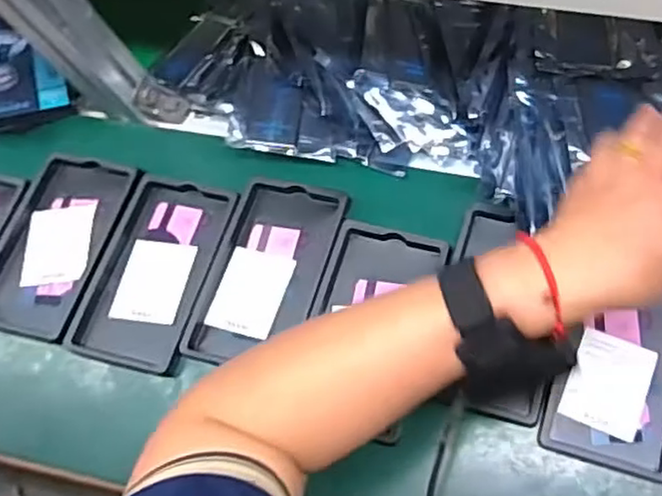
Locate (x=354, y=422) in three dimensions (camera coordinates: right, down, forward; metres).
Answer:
(0.015, 0.092, 0.356)

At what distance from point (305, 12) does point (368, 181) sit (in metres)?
0.159

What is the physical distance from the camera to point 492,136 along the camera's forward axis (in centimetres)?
49.7

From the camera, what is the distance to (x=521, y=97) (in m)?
0.491

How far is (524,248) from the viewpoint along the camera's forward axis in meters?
0.354

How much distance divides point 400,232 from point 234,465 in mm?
256

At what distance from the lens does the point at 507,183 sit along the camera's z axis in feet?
1.621

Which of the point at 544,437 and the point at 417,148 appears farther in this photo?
the point at 417,148

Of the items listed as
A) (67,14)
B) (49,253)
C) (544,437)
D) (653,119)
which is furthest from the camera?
(49,253)

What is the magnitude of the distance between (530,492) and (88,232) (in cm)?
43.0

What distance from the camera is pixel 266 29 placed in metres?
0.594

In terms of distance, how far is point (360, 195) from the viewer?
1.839 ft

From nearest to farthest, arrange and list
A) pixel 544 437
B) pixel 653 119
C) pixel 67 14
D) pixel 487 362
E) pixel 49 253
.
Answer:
pixel 487 362 → pixel 653 119 → pixel 544 437 → pixel 67 14 → pixel 49 253

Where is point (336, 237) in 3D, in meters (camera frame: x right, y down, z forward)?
(0.007, -0.009, 0.547)

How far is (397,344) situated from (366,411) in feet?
0.125

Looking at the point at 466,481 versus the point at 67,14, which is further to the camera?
the point at 67,14

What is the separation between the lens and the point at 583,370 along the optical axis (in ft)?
1.533

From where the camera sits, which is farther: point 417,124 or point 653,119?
point 417,124

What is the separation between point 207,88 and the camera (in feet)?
2.082

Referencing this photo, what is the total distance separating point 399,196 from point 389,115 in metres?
0.071

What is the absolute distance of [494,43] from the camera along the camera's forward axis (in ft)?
1.699

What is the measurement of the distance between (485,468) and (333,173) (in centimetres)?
27.6

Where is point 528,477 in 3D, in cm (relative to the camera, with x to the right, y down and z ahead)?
(14.1, 16.4, 45.7)
